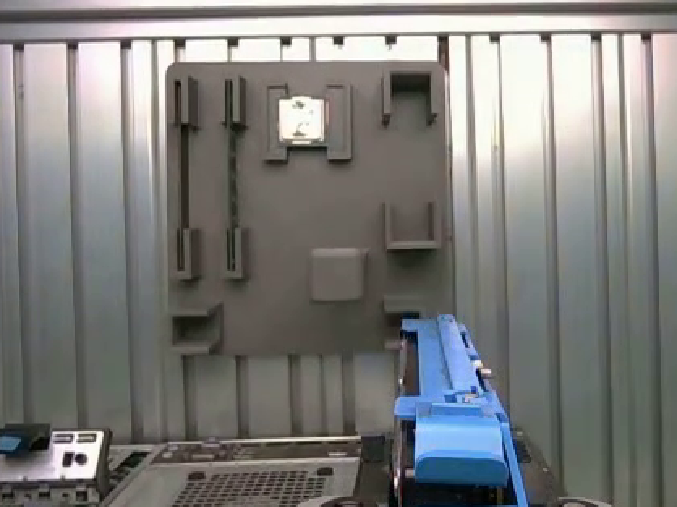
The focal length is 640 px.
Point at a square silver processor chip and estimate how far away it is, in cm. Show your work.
Pixel: (300, 114)
Edges: (277, 120), (326, 120)
Apparent size = 326 − 277 = 49 px
True size ≈ 3.5 cm
Distance from the camera = focal length × true size / apparent size = 640 × 3.5 / 49 = 45.7 cm
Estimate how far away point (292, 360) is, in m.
0.485
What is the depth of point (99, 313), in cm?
48.0
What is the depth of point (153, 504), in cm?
36.7
